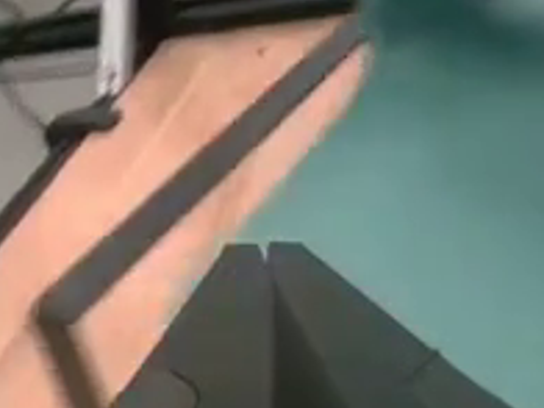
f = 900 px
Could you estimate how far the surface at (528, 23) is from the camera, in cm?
about 24.9 cm
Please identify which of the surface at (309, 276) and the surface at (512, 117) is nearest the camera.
the surface at (309, 276)
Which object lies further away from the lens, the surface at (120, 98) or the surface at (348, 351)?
the surface at (120, 98)
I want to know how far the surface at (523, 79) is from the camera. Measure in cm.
about 24.0 cm
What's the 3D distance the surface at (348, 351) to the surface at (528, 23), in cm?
about 19.2 cm
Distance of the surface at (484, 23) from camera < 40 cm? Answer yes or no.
yes
